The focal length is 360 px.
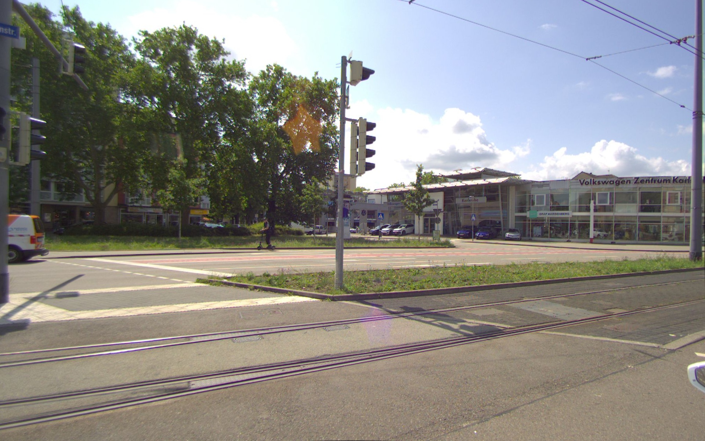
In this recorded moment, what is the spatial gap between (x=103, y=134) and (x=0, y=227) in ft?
106

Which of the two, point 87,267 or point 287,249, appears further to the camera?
point 287,249

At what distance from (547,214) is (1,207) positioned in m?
49.2

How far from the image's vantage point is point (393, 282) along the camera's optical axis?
340 inches

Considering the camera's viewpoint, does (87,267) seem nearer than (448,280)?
No

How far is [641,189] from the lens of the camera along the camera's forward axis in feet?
133

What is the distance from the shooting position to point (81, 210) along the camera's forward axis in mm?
46995

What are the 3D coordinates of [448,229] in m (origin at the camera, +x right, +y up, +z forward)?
(14.18, -0.91, 54.81)

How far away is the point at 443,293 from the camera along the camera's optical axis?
309 inches

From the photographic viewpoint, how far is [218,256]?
1743 centimetres

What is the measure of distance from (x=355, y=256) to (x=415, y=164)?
54.4ft

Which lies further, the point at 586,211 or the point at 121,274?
the point at 586,211

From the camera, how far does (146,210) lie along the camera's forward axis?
5360 cm

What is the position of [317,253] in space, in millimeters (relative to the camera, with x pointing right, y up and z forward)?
(-2078, -1569, 19768)

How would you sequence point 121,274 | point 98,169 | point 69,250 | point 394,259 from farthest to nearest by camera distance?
point 98,169, point 69,250, point 394,259, point 121,274

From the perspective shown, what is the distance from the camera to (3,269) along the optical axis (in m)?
6.23

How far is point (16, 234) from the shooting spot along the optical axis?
13.6 m

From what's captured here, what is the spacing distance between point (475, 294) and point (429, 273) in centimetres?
225

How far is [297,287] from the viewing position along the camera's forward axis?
7852 mm

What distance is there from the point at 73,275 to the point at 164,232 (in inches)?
1071

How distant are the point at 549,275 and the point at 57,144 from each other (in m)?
39.0

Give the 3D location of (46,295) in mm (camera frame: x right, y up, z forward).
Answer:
(-6026, -1358, 7048)

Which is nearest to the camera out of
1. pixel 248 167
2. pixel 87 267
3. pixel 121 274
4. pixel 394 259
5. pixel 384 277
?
pixel 384 277
